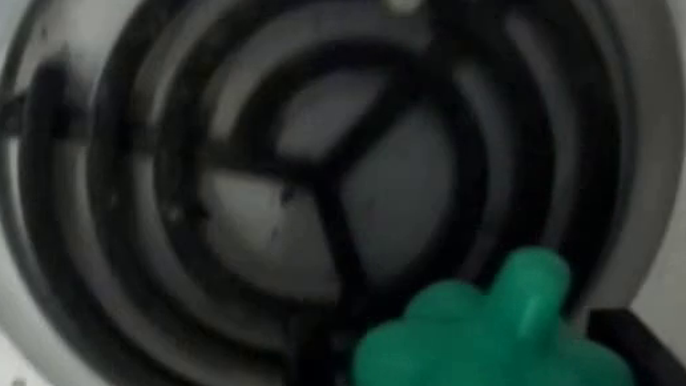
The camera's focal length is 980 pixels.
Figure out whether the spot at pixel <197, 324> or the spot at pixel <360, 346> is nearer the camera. the spot at pixel <360, 346>
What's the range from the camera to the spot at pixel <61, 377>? around 0.184 m
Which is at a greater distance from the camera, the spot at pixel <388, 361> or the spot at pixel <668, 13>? the spot at pixel <668, 13>
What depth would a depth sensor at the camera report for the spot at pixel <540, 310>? around 0.148 m
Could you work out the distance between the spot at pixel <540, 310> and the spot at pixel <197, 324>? around 0.067 m
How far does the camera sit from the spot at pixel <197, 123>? around 0.173 m
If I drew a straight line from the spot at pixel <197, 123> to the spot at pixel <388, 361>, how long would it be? around 0.058 m
